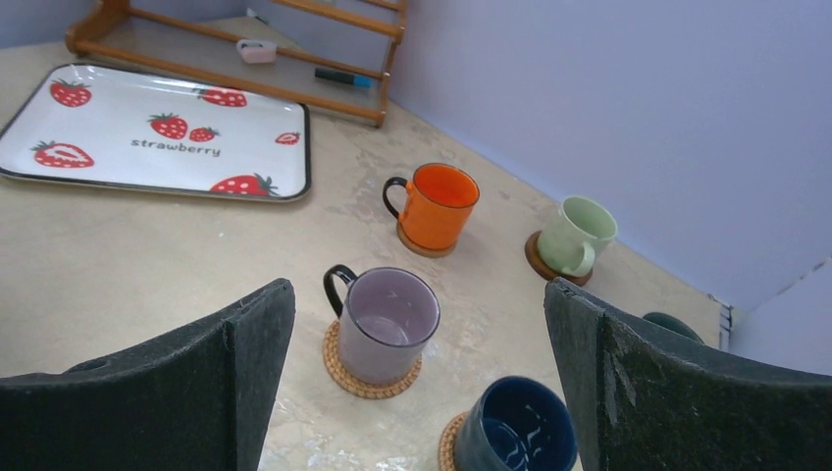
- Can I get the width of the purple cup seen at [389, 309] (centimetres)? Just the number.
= 9.4
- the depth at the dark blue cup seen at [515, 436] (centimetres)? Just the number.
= 41.9
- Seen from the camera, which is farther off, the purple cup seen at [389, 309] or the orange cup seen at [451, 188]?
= orange cup
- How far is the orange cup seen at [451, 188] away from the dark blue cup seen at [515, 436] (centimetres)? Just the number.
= 31.3
